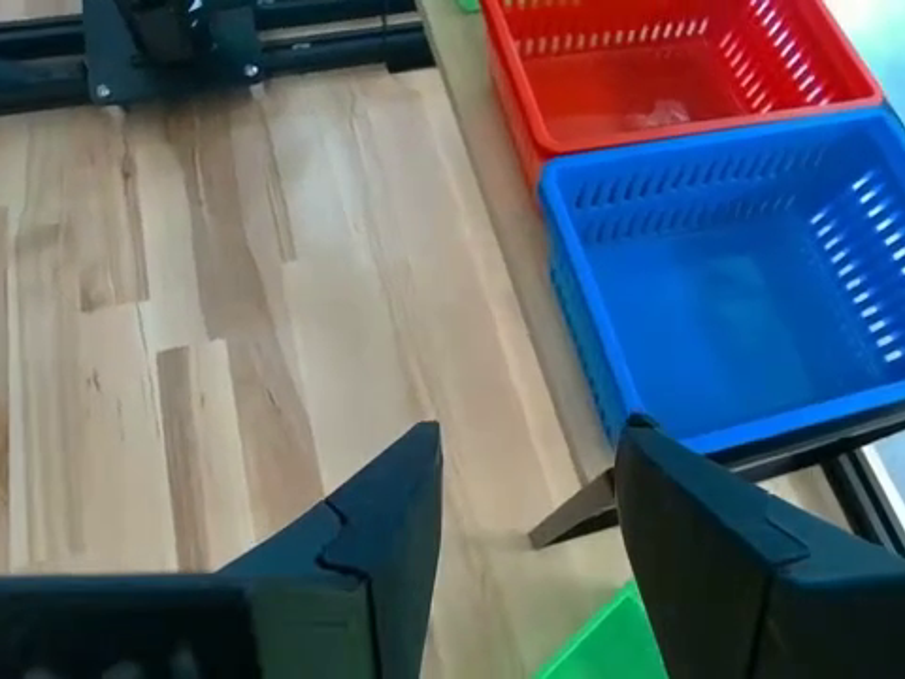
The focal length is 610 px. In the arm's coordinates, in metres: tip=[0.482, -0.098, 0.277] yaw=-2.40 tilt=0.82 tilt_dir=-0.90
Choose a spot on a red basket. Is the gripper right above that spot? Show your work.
Red basket: at (621, 72)
Where the gripper would land: (459, 580)
Error right in the picture ≈ 0.086 m
Error up in the picture ≈ 0.278 m
Picture right, in the arm's axes = (cos(yaw), sin(yaw)) = (cos(-2.40), sin(-2.40)) = (-0.737, -0.675)
Picture up, in the arm's axes = (-sin(yaw), cos(yaw)) = (0.675, -0.737)
Move = error right × picture right + error up × picture up = 0.086 × (-0.737, -0.675) + 0.278 × (0.675, -0.737) = (0.124, -0.263) m
Target = tip + move = (0.482, -0.098) + (0.124, -0.263) = (0.606, -0.361) m
Length of the move = √(0.124² + (-0.263)²) = 0.291 m
Lined up (within 0.02 m)? 0.291 ≥ 0.02, so no
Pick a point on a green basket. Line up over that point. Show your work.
Green basket: at (611, 649)
Where the gripper would land: (459, 580)
Error right in the picture ≈ 0.091 m
Error up in the picture ≈ -0.037 m
Picture right, in the arm's axes = (cos(yaw), sin(yaw)) = (cos(-2.40), sin(-2.40)) = (-0.737, -0.675)
Picture up, in the arm's axes = (-sin(yaw), cos(yaw)) = (0.675, -0.737)
Move = error right × picture right + error up × picture up = 0.091 × (-0.737, -0.675) + (-0.037) × (0.675, -0.737) = (-0.092, -0.034) m
Target = tip + move = (0.482, -0.098) + (-0.092, -0.034) = (0.390, -0.132) m
Length of the move = √((-0.092)² + (-0.034)²) = 0.098 m
Lined up already (within 0.02 m)? 0.098 ≥ 0.02, so no
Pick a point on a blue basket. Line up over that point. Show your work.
Blue basket: at (785, 293)
Where the gripper would land: (459, 580)
Error right in the picture ≈ 0.151 m
Error up in the picture ≈ 0.122 m
Picture right, in the arm's axes = (cos(yaw), sin(yaw)) = (cos(-2.40), sin(-2.40)) = (-0.737, -0.675)
Picture up, in the arm's axes = (-sin(yaw), cos(yaw)) = (0.675, -0.737)
Move = error right × picture right + error up × picture up = 0.151 × (-0.737, -0.675) + 0.122 × (0.675, -0.737) = (-0.029, -0.192) m
Target = tip + move = (0.482, -0.098) + (-0.029, -0.192) = (0.453, -0.290) m
Length of the move = √((-0.029)² + (-0.192)²) = 0.194 m
Lined up already (within 0.02 m)? 0.194 ≥ 0.02, so no
